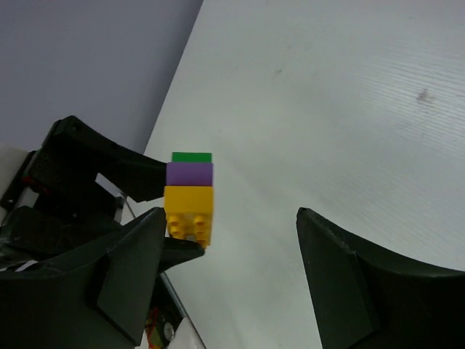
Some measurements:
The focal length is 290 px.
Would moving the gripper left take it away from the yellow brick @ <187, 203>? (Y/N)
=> N.
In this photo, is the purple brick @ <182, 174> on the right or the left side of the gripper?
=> Left.
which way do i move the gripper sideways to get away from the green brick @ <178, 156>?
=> Right.
